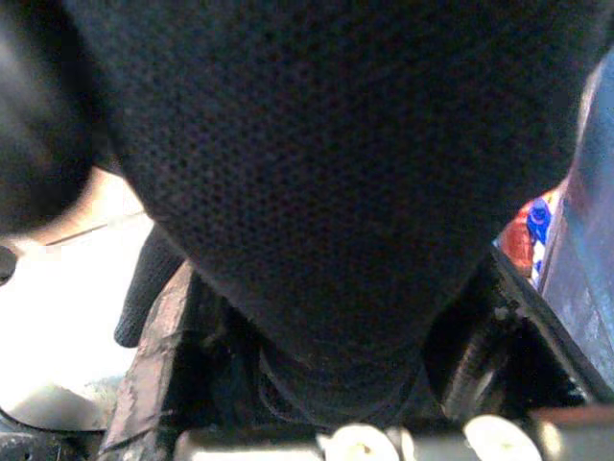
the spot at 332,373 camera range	7cm
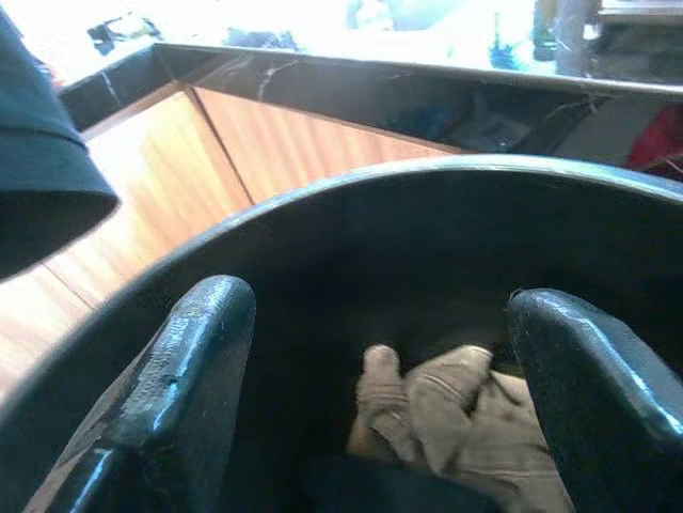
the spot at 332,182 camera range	18cm
